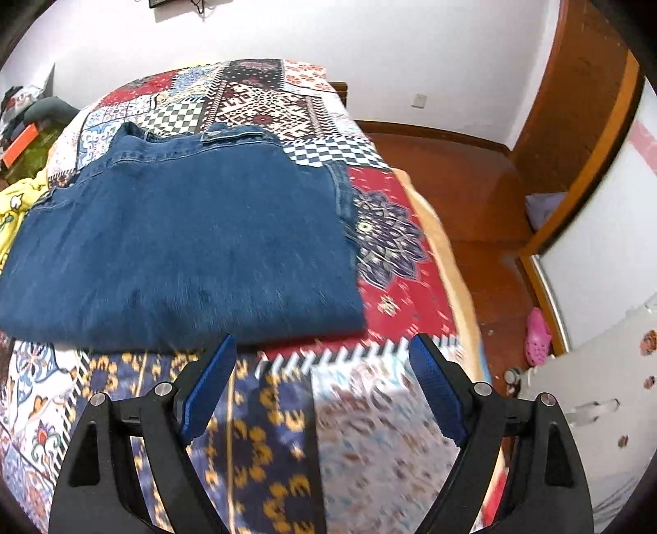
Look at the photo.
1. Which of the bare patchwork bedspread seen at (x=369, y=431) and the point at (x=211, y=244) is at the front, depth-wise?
the bare patchwork bedspread seen at (x=369, y=431)
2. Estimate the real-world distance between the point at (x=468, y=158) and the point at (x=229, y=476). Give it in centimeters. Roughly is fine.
179 centimeters
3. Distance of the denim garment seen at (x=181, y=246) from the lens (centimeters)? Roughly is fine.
17 centimeters
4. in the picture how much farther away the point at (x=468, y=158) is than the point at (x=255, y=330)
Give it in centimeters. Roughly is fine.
117 centimeters
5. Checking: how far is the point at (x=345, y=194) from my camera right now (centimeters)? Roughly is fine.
21 centimeters
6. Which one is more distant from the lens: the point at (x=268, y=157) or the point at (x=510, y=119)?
the point at (x=510, y=119)
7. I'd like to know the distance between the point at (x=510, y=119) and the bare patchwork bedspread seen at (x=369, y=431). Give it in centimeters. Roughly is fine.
210 centimeters
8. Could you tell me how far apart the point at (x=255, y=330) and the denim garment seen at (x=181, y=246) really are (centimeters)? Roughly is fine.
9 centimeters
